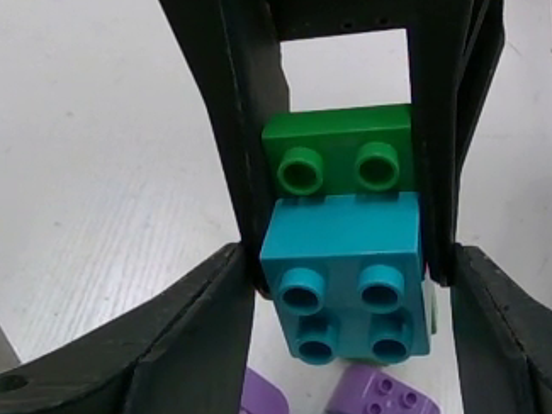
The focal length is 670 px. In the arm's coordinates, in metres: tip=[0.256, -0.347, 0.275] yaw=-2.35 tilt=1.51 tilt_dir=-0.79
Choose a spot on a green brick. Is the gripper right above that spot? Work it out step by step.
Green brick: at (338, 153)
Going straight down, the gripper lands at: (349, 259)
Gap right in the picture ≈ -0.006 m
Gap up in the picture ≈ 0.012 m
Picture right, in the arm's axes = (cos(yaw), sin(yaw)) = (cos(-2.35), sin(-2.35)) = (-0.703, -0.711)
Picture up, in the arm's axes = (-sin(yaw), cos(yaw)) = (0.711, -0.703)
Move = gap right × picture right + gap up × picture up = -0.006 × (-0.703, -0.711) + 0.012 × (0.711, -0.703) = (0.013, -0.004) m
New position = tip + move = (0.256, -0.347) + (0.013, -0.004) = (0.269, -0.351) m
Distance to move = √(0.013² + (-0.004)²) = 0.014 m
Lined up (within 0.02 m)? 0.014 < 0.02, so yes
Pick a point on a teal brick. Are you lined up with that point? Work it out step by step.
Teal brick: at (340, 282)
Going straight down, the gripper lands at: (349, 259)
Gap right in the picture ≈ -0.004 m
Gap up in the picture ≈ -0.012 m
Picture right, in the arm's axes = (cos(yaw), sin(yaw)) = (cos(-2.35), sin(-2.35)) = (-0.703, -0.711)
Picture up, in the arm's axes = (-sin(yaw), cos(yaw)) = (0.711, -0.703)
Move = gap right × picture right + gap up × picture up = -0.004 × (-0.703, -0.711) + (-0.012) × (0.711, -0.703) = (-0.006, 0.011) m
New position = tip + move = (0.256, -0.347) + (-0.006, 0.011) = (0.250, -0.336) m
Distance to move = √((-0.006)² + 0.011²) = 0.013 m
Lined up (within 0.02 m)? 0.013 < 0.02, so yes
